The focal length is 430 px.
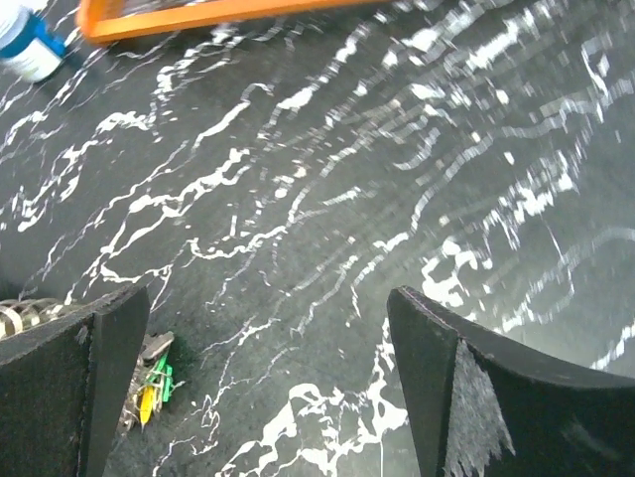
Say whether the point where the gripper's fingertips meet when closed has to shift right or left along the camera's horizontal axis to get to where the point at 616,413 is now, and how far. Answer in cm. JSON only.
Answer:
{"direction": "right", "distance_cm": 5.2}

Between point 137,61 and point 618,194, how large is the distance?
42.8cm

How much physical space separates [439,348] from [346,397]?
0.606 feet

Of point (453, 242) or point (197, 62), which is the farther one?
point (197, 62)

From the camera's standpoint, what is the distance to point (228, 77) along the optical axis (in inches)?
15.24

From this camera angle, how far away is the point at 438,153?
0.311 meters

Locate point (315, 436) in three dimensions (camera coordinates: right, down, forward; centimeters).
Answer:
(-0.2, 12.5, 26.9)

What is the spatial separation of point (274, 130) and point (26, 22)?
29.8 cm

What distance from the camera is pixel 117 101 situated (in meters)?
0.417

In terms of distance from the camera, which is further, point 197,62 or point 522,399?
point 197,62

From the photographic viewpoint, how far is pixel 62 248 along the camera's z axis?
0.374 metres

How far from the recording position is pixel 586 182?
10.98 inches

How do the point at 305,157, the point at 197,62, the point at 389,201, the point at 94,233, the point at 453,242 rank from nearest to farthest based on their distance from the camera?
1. the point at 453,242
2. the point at 389,201
3. the point at 305,157
4. the point at 94,233
5. the point at 197,62

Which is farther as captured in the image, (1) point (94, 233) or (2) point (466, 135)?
(1) point (94, 233)

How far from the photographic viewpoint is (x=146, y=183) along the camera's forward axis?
372 millimetres

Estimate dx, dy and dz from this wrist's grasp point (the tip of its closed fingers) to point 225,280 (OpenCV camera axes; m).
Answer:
(-0.051, 0.013, 0.173)

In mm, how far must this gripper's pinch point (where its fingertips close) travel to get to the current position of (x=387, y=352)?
151

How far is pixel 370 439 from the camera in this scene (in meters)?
0.261

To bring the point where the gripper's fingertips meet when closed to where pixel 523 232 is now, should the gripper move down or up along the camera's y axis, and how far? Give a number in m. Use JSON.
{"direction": "up", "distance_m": 0.023}

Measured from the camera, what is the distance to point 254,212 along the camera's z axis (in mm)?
334

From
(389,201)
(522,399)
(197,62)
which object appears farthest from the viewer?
(197,62)

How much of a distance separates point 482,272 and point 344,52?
8.34 inches

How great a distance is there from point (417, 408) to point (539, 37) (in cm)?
30.7

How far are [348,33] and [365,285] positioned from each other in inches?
8.60

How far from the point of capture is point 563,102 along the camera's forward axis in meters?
0.300

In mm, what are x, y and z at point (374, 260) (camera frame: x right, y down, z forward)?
(38, 15, 297)

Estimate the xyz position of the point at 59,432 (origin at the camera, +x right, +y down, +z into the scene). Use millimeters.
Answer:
(-55, 41, 86)
